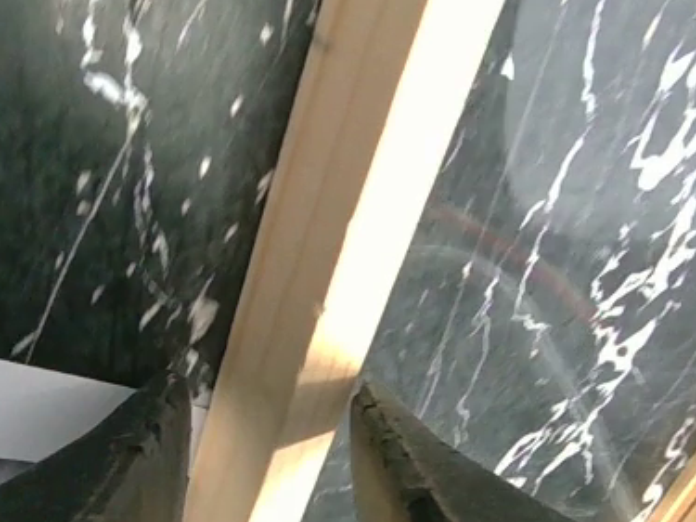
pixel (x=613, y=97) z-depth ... 18 centimetres
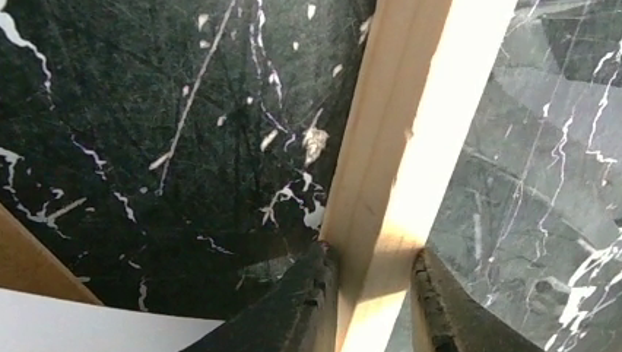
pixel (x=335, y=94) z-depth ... 13 centimetres
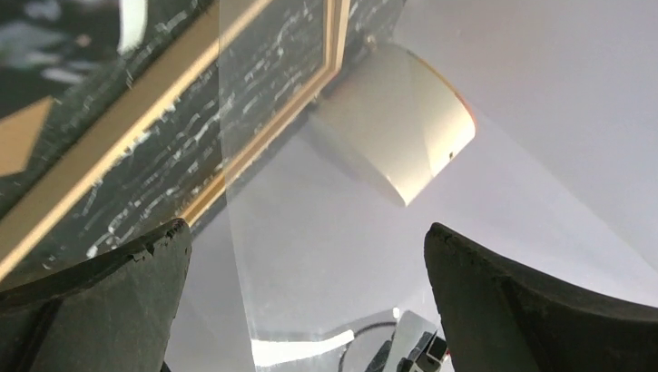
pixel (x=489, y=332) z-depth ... 10 centimetres
